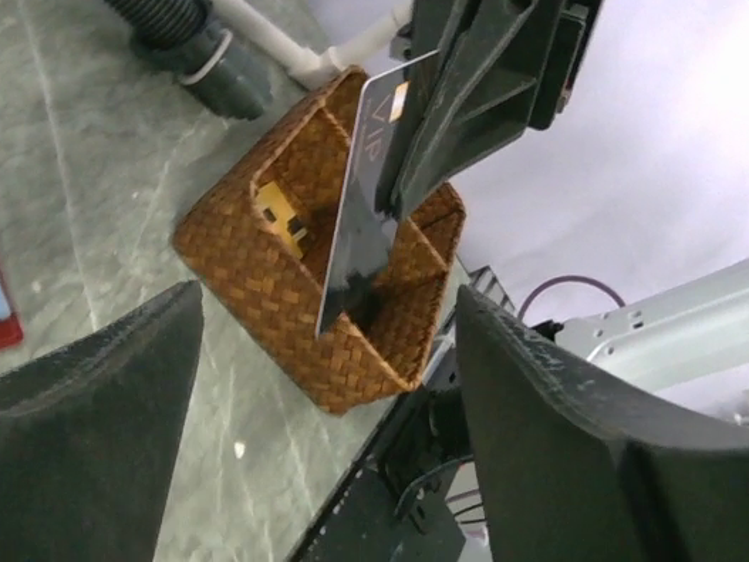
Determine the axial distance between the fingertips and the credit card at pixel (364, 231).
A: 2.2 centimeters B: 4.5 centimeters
B
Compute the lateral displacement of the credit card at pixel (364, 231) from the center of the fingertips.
right 1.0 centimeters
